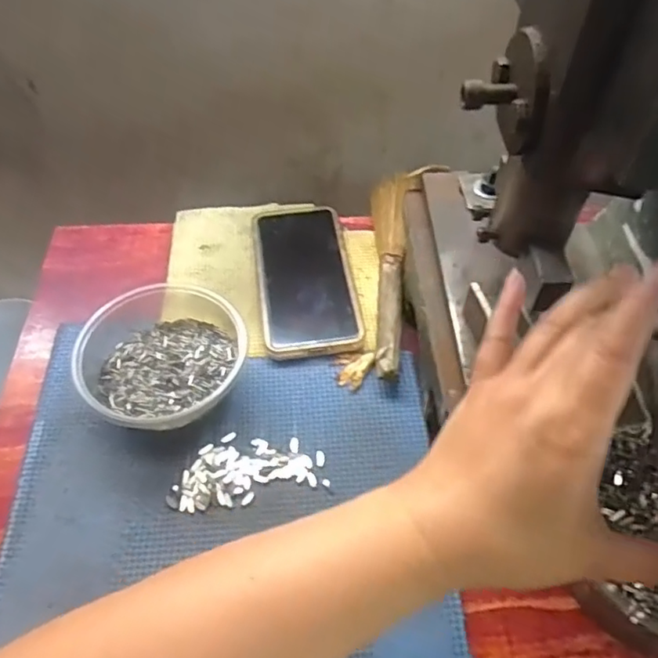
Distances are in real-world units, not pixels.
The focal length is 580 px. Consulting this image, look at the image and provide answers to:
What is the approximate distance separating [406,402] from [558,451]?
19.4 cm

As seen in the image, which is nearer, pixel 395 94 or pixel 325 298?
pixel 325 298

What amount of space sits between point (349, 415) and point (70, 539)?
0.642ft

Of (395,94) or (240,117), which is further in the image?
(240,117)

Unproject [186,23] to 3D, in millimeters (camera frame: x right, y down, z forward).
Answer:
(-145, -313, 598)

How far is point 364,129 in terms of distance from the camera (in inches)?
25.40

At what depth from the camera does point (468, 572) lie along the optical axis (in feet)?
0.777

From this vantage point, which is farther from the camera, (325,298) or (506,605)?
(325,298)

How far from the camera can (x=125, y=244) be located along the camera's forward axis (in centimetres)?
53.7

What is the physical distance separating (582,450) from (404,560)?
8.4 centimetres

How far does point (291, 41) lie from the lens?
58.8cm

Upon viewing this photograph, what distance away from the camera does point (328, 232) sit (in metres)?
0.520

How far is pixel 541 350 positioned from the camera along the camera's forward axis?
0.264 meters

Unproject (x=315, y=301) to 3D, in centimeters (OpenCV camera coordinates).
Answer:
(-1.1, -2.2, 47.2)

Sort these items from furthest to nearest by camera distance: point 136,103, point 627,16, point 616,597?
point 136,103
point 616,597
point 627,16

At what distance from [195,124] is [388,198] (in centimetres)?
28.1

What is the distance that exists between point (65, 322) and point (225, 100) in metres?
0.326

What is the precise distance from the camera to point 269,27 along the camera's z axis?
0.583 meters

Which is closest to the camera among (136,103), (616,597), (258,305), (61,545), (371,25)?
(616,597)

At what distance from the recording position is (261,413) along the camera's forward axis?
16.41 inches

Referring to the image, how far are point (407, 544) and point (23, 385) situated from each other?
34.3 centimetres

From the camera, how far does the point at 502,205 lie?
345 mm

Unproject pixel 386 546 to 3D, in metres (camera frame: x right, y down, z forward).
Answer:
(0.024, 0.090, 0.241)
